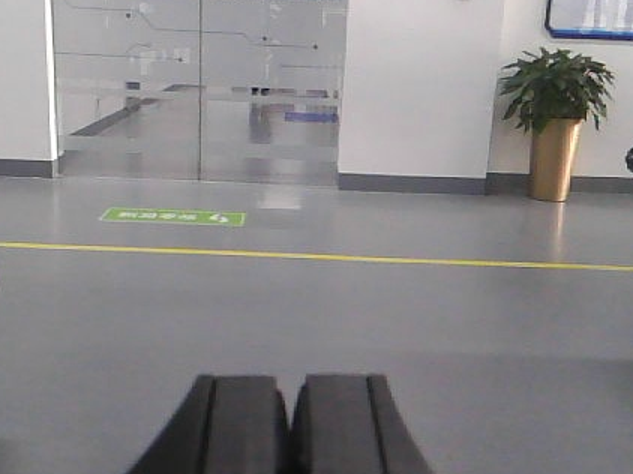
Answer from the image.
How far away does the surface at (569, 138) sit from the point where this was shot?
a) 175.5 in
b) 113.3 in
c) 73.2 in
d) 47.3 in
a)

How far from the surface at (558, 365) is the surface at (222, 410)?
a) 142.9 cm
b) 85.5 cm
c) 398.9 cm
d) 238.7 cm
d)

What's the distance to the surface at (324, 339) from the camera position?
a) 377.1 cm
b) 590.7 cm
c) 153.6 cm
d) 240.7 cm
d)

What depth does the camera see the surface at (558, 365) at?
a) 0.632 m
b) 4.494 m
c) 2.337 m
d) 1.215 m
c)

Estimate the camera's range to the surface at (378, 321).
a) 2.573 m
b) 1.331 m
a)

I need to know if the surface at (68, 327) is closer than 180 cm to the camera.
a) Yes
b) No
b)

